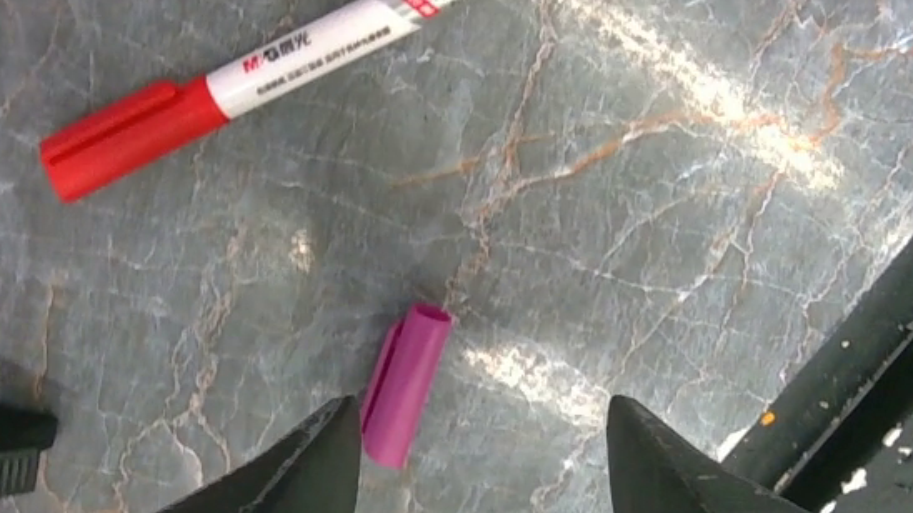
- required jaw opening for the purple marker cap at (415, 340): 1.4 centimetres.
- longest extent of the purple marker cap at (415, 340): 4.2 centimetres.
